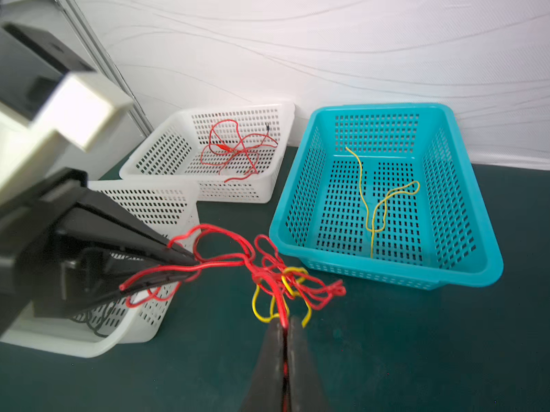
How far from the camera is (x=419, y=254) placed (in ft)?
1.171

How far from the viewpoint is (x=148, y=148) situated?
56.1cm

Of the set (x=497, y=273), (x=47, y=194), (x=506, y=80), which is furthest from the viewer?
(x=506, y=80)

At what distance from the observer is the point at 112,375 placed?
1.147 feet

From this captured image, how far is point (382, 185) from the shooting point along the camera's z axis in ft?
1.504

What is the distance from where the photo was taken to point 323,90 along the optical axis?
498 millimetres

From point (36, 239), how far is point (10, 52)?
0.078 metres

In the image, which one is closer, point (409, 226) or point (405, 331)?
point (405, 331)

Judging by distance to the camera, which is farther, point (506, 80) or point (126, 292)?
point (506, 80)

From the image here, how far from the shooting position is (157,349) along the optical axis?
1.174 feet

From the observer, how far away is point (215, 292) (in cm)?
39.6

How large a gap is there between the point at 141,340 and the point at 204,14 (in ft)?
1.892

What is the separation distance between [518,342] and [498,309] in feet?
0.117

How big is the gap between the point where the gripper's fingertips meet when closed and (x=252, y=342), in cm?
27.5

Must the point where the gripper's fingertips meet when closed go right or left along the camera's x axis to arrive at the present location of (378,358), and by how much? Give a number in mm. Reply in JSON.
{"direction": "right", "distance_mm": 128}

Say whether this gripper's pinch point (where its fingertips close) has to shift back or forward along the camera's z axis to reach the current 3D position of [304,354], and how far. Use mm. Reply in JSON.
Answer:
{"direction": "back", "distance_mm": 24}

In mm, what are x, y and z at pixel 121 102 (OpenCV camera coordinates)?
(-78, -50, 120)

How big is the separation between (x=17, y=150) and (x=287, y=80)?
493 millimetres

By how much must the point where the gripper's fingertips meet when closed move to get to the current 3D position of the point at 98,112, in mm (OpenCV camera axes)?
(-84, -88, 14)

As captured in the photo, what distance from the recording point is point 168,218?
48.7cm

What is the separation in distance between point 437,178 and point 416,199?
0.050m

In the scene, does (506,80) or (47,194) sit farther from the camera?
(506,80)

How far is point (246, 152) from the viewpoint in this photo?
0.630 meters

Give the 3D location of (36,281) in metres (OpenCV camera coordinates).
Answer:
(-0.124, 0.037, 0.129)

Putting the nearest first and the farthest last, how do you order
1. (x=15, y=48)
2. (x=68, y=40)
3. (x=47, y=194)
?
(x=15, y=48) < (x=47, y=194) < (x=68, y=40)

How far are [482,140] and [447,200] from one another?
0.707 feet

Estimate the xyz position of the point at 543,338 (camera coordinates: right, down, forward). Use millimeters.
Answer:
(318, 148, 264)
